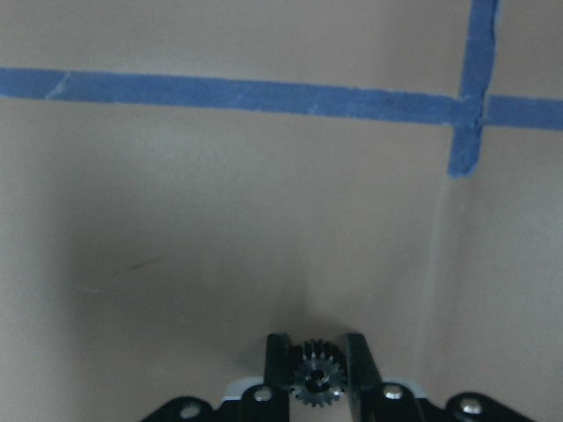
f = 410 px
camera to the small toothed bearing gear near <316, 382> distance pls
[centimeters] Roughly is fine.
~12 cm
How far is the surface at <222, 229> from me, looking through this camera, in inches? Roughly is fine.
~6 in
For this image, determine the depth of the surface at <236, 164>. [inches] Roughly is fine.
~6 in
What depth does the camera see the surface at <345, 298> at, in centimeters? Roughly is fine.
~15 cm
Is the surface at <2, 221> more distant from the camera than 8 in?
no
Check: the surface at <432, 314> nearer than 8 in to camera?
yes
